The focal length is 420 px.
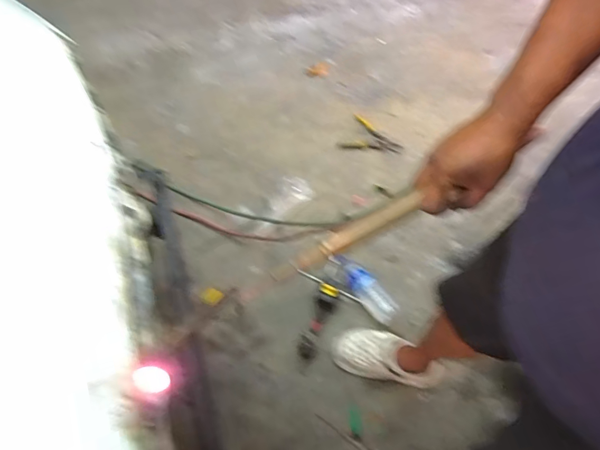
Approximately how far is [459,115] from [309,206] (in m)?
0.668

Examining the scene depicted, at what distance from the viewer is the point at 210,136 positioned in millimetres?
1658

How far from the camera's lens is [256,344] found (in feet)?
4.237

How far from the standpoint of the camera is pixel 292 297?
1374 mm

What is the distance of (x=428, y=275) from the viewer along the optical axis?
1.370m

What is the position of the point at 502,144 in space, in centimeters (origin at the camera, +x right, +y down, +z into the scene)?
(22.2, -8.8, 45.9)

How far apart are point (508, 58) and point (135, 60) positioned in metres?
1.537

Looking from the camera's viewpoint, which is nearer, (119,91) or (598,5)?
(598,5)

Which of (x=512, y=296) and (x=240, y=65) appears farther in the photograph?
(x=240, y=65)

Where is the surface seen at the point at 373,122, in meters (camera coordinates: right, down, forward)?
(0.281, -0.395, 1.616)

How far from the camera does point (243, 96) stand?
5.915 ft

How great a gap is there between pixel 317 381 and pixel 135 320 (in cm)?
86.2

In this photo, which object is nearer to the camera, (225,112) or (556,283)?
(556,283)

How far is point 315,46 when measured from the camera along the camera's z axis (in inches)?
74.76

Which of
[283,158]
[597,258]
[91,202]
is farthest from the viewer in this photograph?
[283,158]

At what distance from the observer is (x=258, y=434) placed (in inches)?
46.19

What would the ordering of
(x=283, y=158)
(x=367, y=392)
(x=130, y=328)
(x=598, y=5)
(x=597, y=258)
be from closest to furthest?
(x=598, y=5) < (x=597, y=258) < (x=130, y=328) < (x=367, y=392) < (x=283, y=158)

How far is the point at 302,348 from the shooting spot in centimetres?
120.2

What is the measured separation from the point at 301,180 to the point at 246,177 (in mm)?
210

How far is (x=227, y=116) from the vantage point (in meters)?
1.751

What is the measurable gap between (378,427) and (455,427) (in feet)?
0.686

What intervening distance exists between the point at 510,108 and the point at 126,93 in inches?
63.93

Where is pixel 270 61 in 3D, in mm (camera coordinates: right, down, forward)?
(-132, -725, 1870)
